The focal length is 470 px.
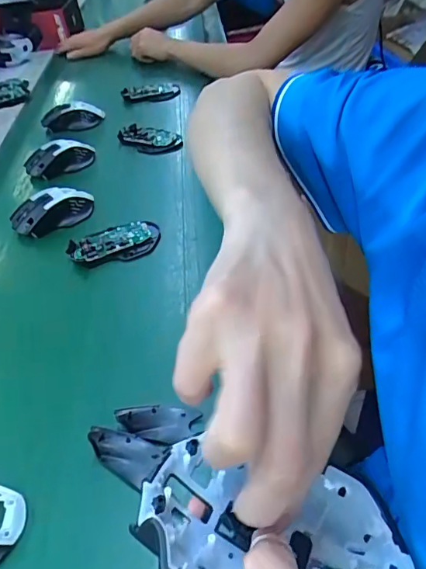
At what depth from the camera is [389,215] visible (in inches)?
11.98

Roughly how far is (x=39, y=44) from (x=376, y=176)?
1354 millimetres

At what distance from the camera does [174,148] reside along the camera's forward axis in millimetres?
772

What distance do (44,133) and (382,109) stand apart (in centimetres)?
72.7

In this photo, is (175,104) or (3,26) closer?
(175,104)

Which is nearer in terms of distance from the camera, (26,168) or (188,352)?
(188,352)

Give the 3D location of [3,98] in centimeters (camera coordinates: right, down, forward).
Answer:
(-44.8, -39.8, 102.2)

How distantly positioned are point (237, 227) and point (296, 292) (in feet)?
0.158

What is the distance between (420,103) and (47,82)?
1.001 m

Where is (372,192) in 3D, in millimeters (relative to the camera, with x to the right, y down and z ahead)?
(104, -60, 308)

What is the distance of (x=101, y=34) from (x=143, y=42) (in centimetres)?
12.2

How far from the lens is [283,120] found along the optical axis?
34.2 cm

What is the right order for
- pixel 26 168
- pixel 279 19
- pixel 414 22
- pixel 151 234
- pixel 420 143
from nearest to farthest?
pixel 420 143 < pixel 151 234 < pixel 26 168 < pixel 279 19 < pixel 414 22

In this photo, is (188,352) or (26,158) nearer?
(188,352)

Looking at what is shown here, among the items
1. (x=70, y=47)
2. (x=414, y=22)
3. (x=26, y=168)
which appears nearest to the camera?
(x=26, y=168)

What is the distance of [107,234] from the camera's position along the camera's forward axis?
613 millimetres

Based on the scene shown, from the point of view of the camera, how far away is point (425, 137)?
27.6 centimetres

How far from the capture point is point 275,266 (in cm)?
19.5

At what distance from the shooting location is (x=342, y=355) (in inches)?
6.89

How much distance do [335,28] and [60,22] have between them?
31.29 inches

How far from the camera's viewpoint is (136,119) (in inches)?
33.27

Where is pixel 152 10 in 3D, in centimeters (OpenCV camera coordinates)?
(-13.1, -59.5, 103.1)

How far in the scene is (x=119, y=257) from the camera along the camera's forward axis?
585 millimetres
